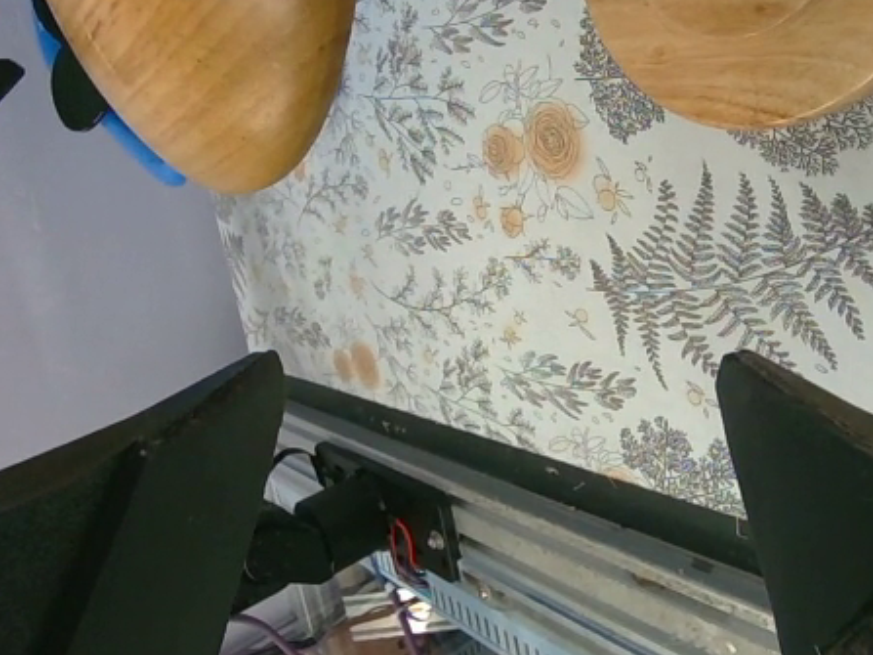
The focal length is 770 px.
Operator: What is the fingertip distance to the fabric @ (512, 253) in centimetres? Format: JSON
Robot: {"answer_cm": 27.9}
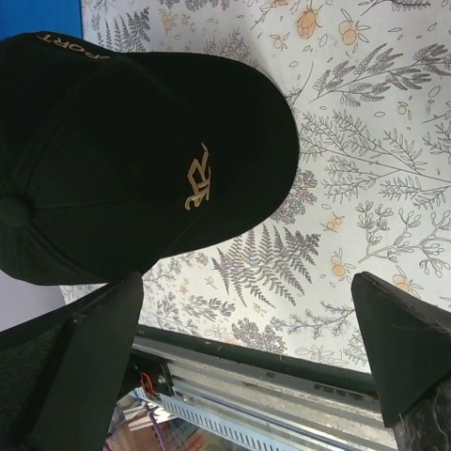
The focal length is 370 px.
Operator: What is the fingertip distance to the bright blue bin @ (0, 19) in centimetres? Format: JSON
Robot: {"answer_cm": 41.9}
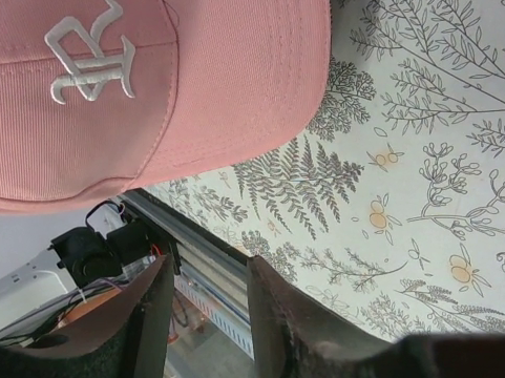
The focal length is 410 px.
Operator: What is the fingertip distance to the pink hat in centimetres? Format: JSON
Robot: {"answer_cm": 10.1}
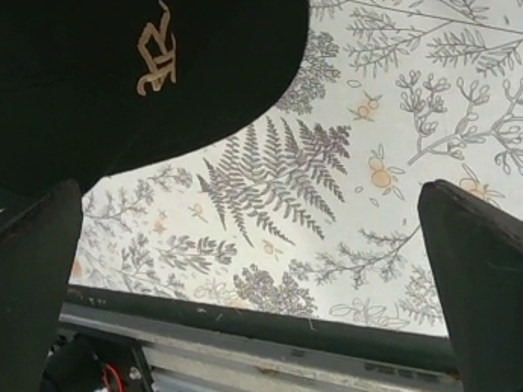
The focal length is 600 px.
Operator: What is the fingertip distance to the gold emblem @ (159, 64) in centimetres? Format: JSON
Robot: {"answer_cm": 15.6}
